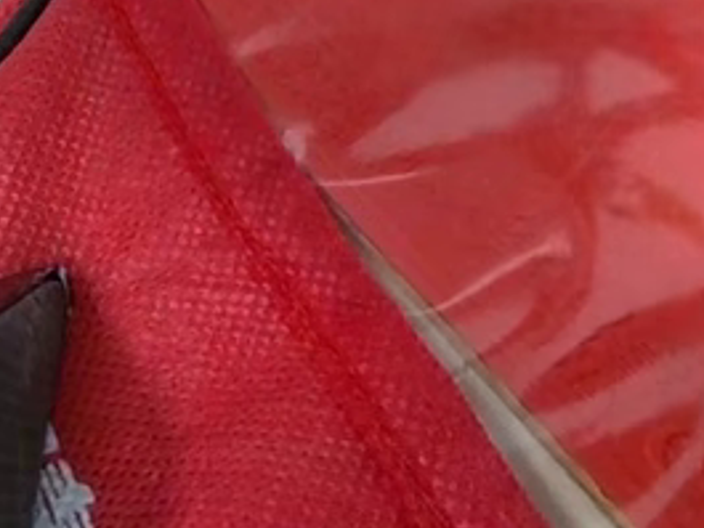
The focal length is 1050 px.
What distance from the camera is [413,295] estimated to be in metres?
0.101

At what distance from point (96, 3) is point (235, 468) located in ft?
0.181

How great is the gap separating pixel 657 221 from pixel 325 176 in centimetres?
3.5

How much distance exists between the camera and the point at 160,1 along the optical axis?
11.6 cm

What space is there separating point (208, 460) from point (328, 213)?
0.091 ft

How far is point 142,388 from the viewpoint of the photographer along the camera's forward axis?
101 mm

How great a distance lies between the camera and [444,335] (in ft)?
0.328

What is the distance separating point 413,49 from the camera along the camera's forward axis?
0.372 ft

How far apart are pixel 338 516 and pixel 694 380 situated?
0.036 metres

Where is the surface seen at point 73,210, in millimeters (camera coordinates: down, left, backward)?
(-6, 29, -107)

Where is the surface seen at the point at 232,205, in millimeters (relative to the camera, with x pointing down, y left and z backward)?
(-6, 12, -108)

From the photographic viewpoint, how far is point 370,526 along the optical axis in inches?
3.78

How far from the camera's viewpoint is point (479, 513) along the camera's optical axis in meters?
0.096

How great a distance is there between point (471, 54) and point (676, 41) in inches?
0.95

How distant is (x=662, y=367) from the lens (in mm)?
103

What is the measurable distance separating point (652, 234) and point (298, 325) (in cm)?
3.8

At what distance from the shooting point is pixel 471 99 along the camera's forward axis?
113 millimetres

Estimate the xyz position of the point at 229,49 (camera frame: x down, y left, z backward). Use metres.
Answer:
(-0.023, 0.013, -0.110)
